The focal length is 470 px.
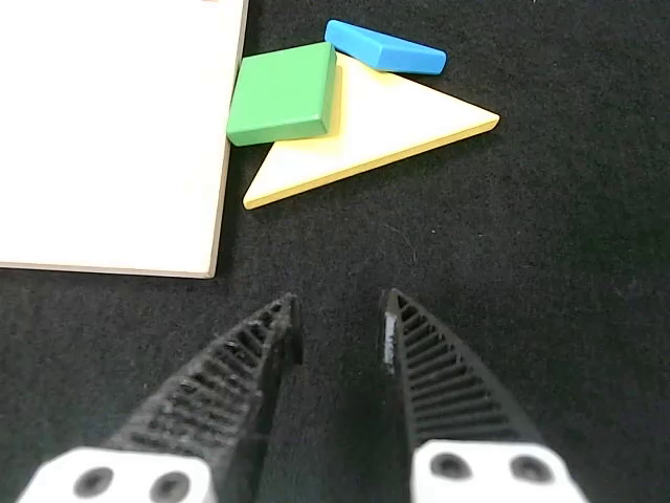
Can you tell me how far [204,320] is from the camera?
0.156 m

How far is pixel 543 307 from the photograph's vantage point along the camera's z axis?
167mm

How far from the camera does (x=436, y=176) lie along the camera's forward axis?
0.581ft

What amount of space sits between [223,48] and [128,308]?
0.098 metres

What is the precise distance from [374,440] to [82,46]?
0.173 meters

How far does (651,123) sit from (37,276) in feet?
0.745

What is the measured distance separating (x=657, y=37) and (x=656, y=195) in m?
0.072

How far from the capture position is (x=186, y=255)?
0.157 m

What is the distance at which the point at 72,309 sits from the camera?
15.4 centimetres

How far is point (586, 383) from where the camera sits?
158 mm

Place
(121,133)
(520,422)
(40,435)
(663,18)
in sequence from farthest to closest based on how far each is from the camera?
(663,18)
(121,133)
(40,435)
(520,422)

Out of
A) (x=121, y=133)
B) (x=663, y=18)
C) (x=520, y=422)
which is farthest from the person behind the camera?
(x=663, y=18)

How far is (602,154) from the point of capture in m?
0.181

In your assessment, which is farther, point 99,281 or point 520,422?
point 99,281

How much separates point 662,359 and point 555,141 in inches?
3.33

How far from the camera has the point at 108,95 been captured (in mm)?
172

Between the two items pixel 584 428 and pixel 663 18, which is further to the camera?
pixel 663 18

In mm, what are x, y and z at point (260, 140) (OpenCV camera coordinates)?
(-25, -37, 171)

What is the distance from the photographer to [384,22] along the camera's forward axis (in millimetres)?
189

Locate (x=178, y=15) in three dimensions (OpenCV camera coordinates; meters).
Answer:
(-0.056, -0.085, 0.177)

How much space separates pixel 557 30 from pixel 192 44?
5.68 inches

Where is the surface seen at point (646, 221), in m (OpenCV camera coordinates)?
(0.113, -0.008, 0.171)
